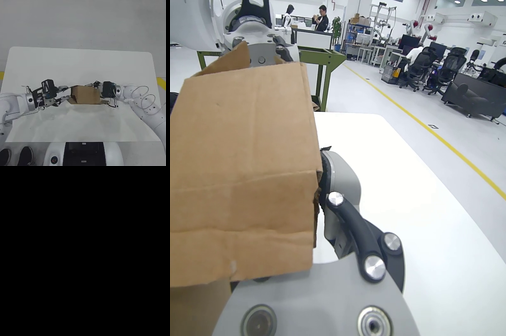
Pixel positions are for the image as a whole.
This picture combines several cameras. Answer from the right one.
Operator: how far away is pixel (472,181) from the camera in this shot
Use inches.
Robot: 61.4in
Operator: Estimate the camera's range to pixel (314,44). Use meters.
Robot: 1.448m
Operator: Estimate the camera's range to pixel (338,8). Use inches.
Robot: 195.3in
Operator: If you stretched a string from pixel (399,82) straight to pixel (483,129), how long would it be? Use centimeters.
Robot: 244.5cm
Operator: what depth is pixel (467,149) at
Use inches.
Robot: 81.6in
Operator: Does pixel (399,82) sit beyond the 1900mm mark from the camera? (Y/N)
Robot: Y
